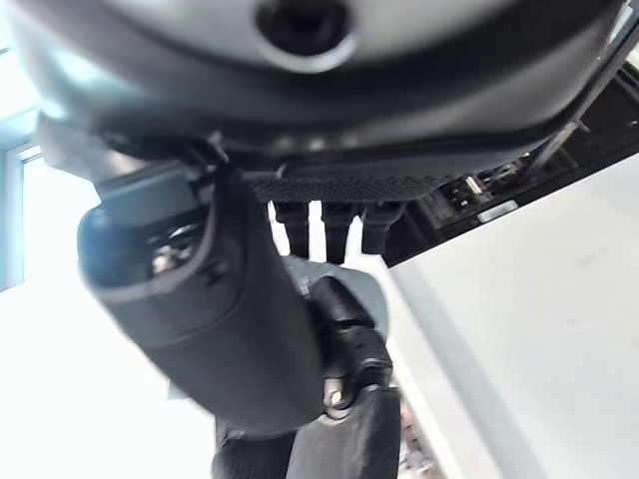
Which has the lower depth value, the spot at pixel (219,380) or the spot at pixel (532,256)? the spot at pixel (219,380)
How far does the spot at pixel (562,278) lie from the point of view of this shot? 40.6 cm
Can you tell how far the spot at pixel (297,412) is from the camera? 8.7 cm
Could you estimate how far the spot at pixel (126,276) is from the camera? 5.2 cm
